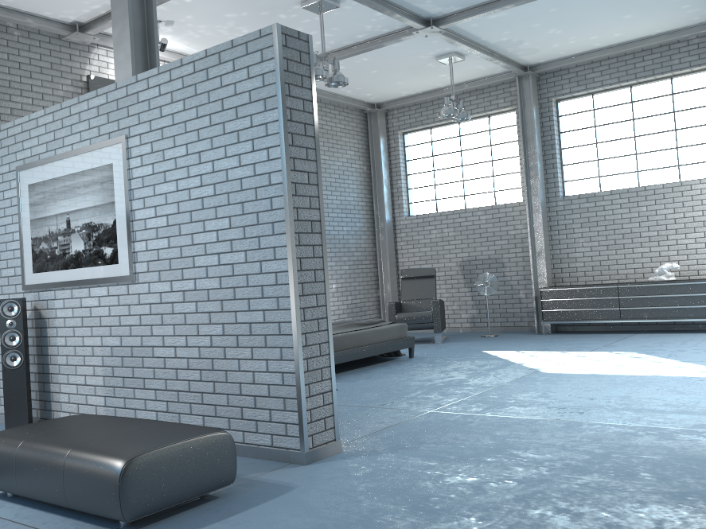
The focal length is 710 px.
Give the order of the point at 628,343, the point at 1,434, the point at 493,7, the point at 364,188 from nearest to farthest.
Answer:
the point at 1,434
the point at 493,7
the point at 628,343
the point at 364,188

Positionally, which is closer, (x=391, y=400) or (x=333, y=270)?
(x=391, y=400)

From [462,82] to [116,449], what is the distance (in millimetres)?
9256

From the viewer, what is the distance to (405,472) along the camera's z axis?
12.0ft

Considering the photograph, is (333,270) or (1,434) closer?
(1,434)

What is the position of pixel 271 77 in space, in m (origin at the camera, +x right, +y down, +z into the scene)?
(-0.47, -1.07, 4.04)

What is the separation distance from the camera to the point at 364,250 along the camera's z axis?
12.1 metres

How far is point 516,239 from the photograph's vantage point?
10.9 metres

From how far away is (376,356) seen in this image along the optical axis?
8950 mm

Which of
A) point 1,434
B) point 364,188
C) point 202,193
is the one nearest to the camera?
point 1,434

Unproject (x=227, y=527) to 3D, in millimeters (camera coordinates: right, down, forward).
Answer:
(-535, 1121, 3031)

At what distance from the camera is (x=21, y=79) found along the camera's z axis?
7477 mm

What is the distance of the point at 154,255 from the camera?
4739 millimetres

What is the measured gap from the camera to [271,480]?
370 centimetres

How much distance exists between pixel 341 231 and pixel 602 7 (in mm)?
5240

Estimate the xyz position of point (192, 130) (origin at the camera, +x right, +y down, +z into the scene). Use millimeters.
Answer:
(-1016, -846, 4469)

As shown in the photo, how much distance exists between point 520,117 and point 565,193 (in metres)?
1.34

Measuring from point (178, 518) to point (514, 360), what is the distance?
5.11m

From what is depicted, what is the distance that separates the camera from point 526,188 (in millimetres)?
10514

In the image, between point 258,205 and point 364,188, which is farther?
point 364,188

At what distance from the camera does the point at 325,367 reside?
4.15m

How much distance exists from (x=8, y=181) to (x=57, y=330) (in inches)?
54.7

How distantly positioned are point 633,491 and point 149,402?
3.12 metres
